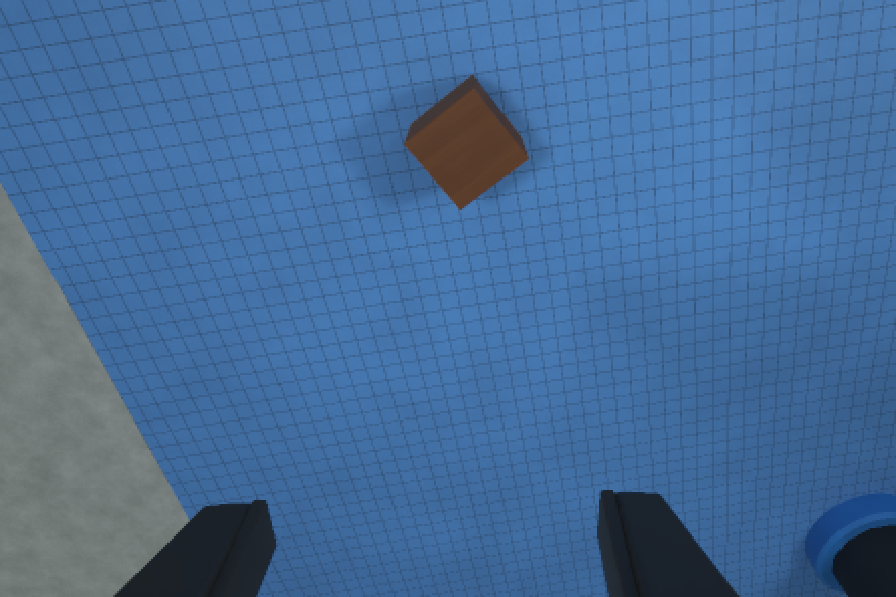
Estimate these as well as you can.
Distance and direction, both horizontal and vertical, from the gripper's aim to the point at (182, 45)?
left: 13.7 centimetres, then up: 5.1 centimetres
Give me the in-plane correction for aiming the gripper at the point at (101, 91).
left: 18.0 centimetres, then up: 3.0 centimetres
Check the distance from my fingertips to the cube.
20.0 centimetres
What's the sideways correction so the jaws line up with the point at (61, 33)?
left: 19.0 centimetres
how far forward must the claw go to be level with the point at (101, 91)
23.2 centimetres
